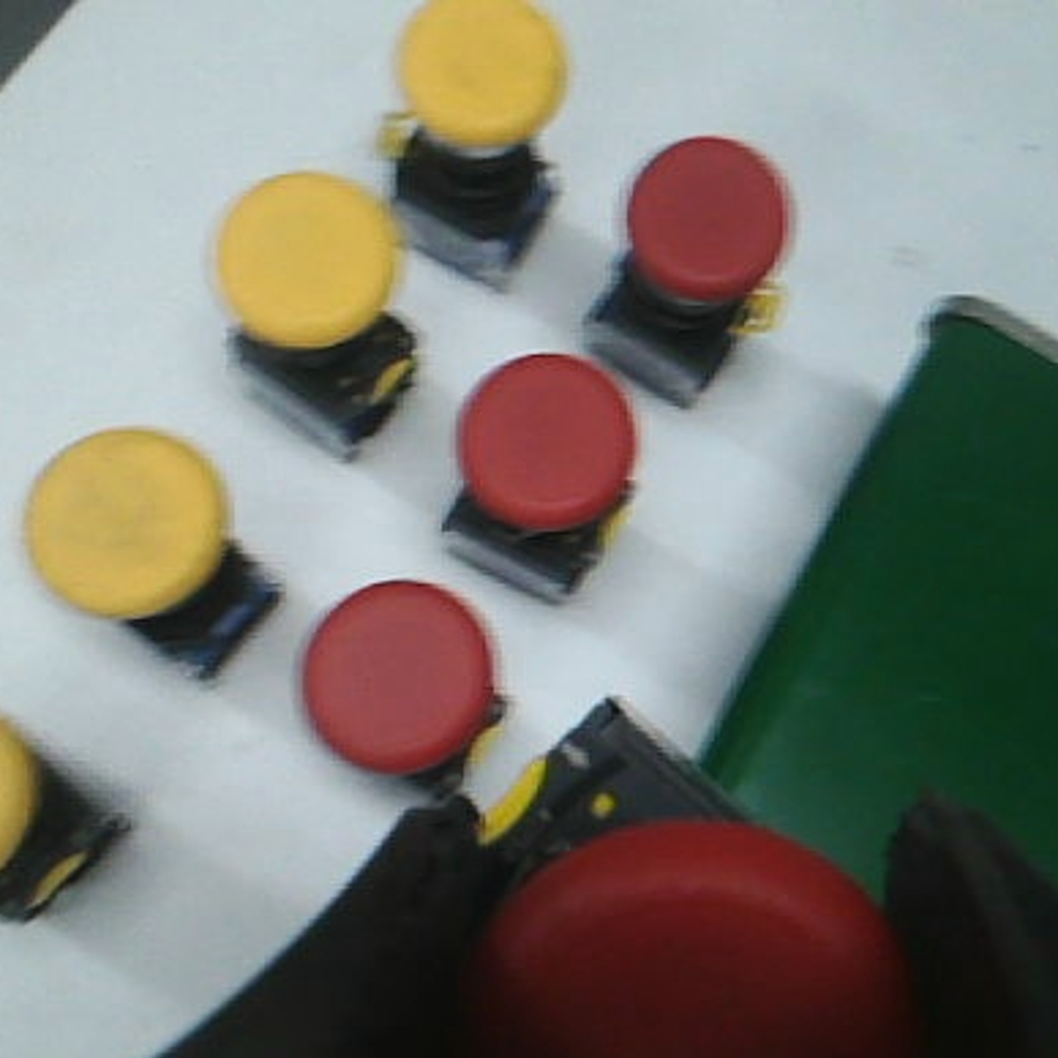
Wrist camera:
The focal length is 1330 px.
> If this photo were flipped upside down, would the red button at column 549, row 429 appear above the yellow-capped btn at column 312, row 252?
yes
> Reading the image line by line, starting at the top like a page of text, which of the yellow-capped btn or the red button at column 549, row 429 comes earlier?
the yellow-capped btn
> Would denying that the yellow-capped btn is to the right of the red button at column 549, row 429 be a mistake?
no
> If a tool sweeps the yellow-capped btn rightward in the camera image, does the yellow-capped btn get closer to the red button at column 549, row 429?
yes
